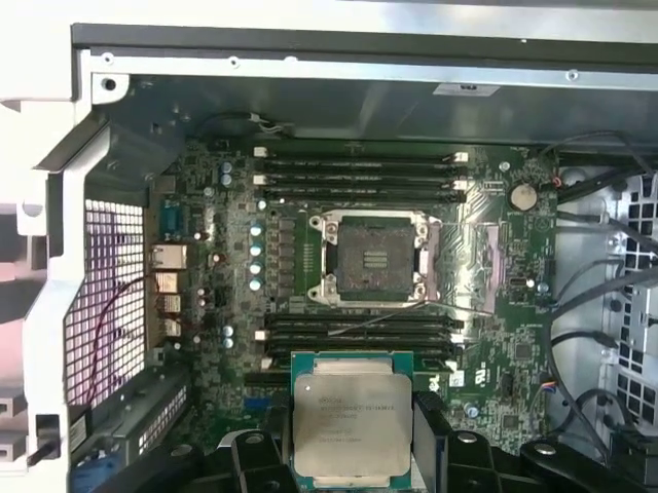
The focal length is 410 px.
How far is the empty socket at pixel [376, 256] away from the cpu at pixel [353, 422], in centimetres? 18.1
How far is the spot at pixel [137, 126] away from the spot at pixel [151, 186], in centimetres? 9.0
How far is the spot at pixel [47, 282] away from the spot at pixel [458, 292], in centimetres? 27.0
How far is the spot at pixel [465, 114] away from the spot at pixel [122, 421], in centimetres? 26.8
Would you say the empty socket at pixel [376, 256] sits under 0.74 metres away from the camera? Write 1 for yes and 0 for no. 1
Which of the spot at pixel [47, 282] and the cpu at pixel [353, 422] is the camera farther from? spot at pixel [47, 282]
